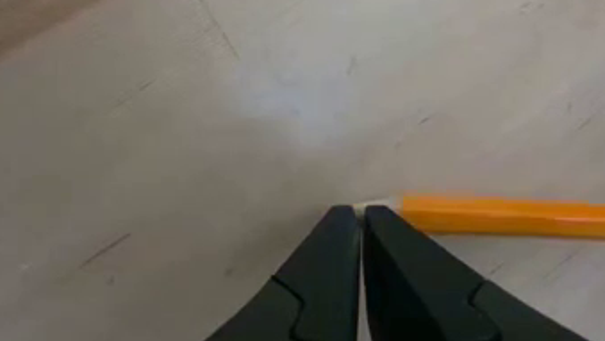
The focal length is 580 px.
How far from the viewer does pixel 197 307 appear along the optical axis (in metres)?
0.097

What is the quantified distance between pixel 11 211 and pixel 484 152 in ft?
0.263

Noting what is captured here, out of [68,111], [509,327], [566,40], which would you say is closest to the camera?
[509,327]

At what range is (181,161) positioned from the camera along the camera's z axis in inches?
3.60

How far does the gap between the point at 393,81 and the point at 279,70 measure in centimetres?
2.0

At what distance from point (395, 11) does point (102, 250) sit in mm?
61

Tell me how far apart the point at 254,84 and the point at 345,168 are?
2.1 cm

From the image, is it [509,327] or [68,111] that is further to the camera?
[68,111]

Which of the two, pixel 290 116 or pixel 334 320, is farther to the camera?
pixel 290 116

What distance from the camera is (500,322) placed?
6.4 cm

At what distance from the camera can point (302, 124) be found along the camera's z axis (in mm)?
96

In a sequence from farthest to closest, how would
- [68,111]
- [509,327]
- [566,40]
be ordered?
[566,40]
[68,111]
[509,327]

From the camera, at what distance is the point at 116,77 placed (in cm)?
8.6

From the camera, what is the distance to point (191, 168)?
0.302 ft

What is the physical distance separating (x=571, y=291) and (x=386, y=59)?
0.215ft

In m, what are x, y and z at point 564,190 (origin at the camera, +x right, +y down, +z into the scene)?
(0.052, 0.004, 0.115)

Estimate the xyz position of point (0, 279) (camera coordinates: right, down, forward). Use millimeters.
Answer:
(-45, 16, 87)

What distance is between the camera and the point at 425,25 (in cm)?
9.9

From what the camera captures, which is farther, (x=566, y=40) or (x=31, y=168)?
(x=566, y=40)

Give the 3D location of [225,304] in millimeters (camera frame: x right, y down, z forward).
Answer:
(-13, 23, 100)

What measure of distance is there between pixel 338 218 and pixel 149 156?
33 mm

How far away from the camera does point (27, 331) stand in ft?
0.295

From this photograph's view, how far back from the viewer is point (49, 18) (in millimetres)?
82
